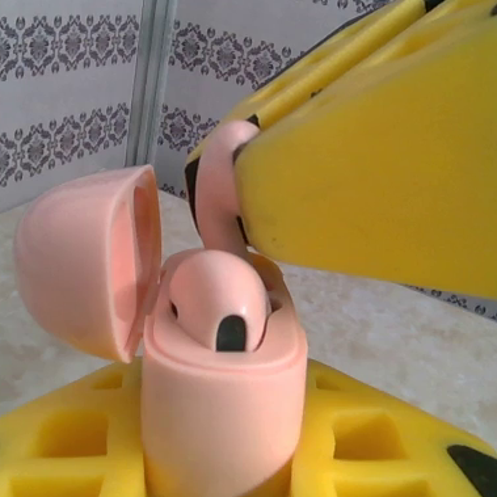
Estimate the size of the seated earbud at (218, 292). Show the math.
Actual size ≈ 1.3 cm
Endpoints: (218, 251), (218, 350)
Apparent size = 350 - 251 = 99 px
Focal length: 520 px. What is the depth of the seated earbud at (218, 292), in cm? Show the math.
Depth = focal length * actual size / apparent size = 520 * 1.3 / 99 = 6.8 cm
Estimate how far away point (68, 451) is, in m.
0.076
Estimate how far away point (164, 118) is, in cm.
84.3
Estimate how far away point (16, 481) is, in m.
0.062
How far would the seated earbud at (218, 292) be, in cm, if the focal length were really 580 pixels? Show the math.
Depth = focal length * actual size / apparent size = 580 * 1.3 / 99 = 7.6 cm
